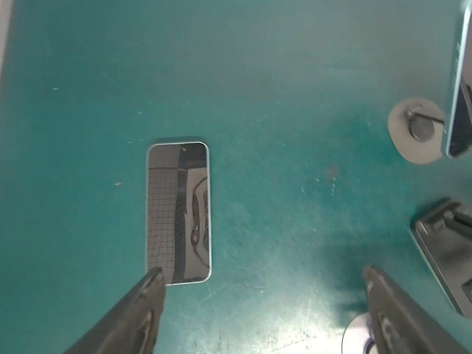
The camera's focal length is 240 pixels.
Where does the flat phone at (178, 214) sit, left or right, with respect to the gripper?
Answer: left
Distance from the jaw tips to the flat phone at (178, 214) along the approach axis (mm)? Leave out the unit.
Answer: 160
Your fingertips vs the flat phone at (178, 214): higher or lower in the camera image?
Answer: lower
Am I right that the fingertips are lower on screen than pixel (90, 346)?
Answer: no
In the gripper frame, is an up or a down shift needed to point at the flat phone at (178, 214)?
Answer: down
